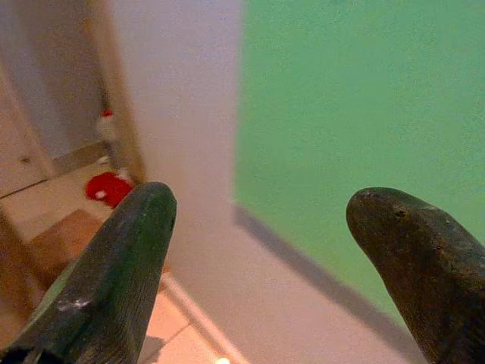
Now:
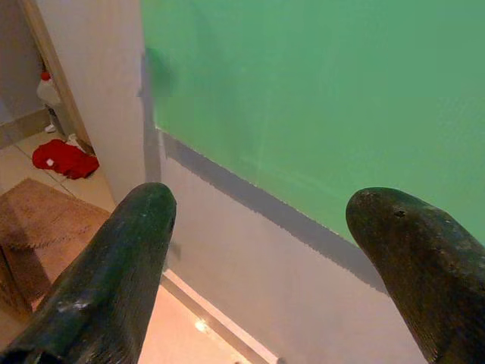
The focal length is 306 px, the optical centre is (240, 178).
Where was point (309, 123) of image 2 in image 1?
hidden
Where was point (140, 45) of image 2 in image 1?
[226, 108]
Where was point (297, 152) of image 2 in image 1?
hidden
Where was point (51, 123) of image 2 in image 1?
[105, 156]
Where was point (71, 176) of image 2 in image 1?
hidden
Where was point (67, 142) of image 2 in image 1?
[117, 175]
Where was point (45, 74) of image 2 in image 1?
[105, 111]
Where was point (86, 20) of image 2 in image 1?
[169, 77]
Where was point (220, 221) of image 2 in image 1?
[286, 289]
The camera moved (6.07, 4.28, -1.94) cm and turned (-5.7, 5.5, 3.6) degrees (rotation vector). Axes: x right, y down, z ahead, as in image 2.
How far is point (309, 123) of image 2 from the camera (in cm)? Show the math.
Match in image 1: hidden, so can't triangulate
Estimated depth ~ 24.9 cm
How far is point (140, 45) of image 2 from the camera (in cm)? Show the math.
Match in image 1: (226, 108)
Lens distortion: small
With the camera's turn undone = (226, 108) rotated by (5.7, -5.5, -3.6) degrees = (190, 76)
Disparity in x = 190 - 140 = 50 px
Pixels from centre = 190 - 240 = -50 px
Depth = (focal length * move right - pixels from centre * move ahead) / disparity = (306 * 6.07 - (-50) * (-1.94)) / 50 = (1857.42 - 97) / 50 = 1760.42 / 50 = 35.2 cm
